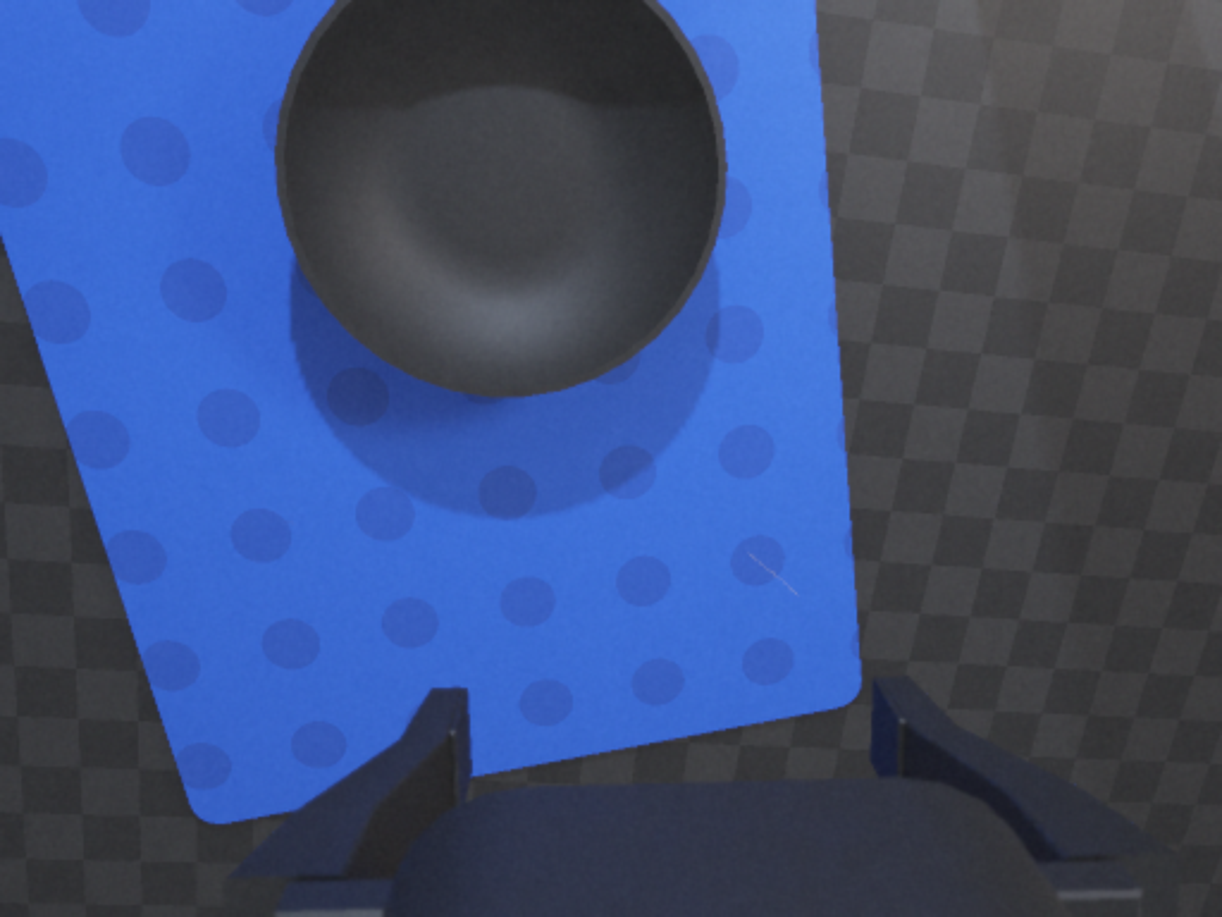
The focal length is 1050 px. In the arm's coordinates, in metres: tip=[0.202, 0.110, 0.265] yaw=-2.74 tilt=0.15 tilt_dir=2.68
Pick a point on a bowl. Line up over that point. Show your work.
Bowl: pixel (502, 182)
Spot straight below the gripper: (567, 379)
Offset right in the image ≈ -0.019 m
Offset up in the image ≈ 0.065 m
Image right, in the arm's axes = (cos(yaw), sin(yaw)) = (cos(-2.74), sin(-2.74)) = (-0.920, -0.391)
Image up, in the arm's axes = (-sin(yaw), cos(yaw)) = (0.391, -0.920)
Move = offset right * image right + offset up * image up = -0.019 * (-0.920, -0.391) + 0.065 * (0.391, -0.920) = (0.043, -0.052) m
Target = tip + move = (0.202, 0.110) + (0.043, -0.052) = (0.245, 0.058) m
Distance to move = sqrt(0.043^2 + (-0.052)^2) = 0.067 m
Lined up to begin with (within 0.02 m)? 0.067 >= 0.02, so no
